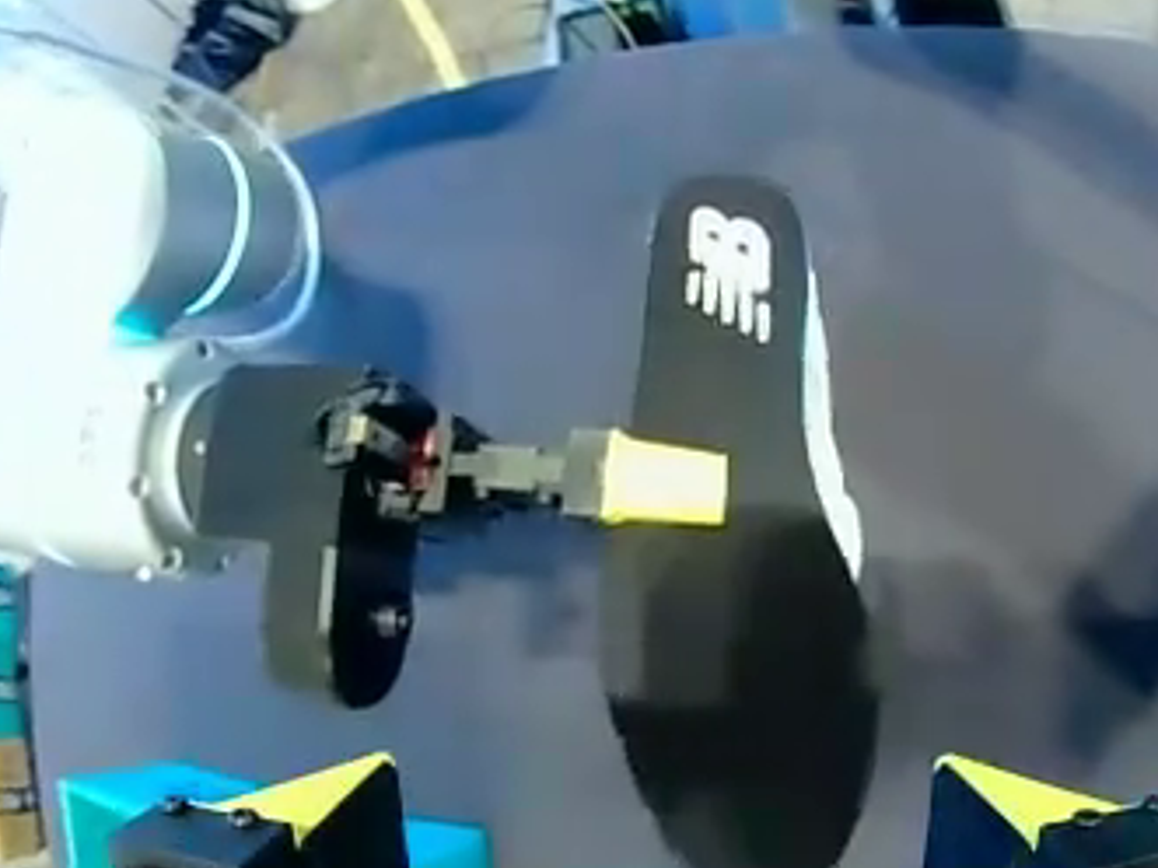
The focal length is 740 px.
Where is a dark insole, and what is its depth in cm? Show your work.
Location: (732, 645)
Opposite edges: (608, 555), (826, 526)
Size in the image = sqrt((826 - 608)^2 + (555 - 526)^2) = 220 px
Real size: about 7.0 cm
Distance = focal length * real size / size in the image = 740 * 7.0 / 220 = 23.5 cm
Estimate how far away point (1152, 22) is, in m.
1.233
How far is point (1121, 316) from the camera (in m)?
0.459
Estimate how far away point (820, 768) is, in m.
0.221
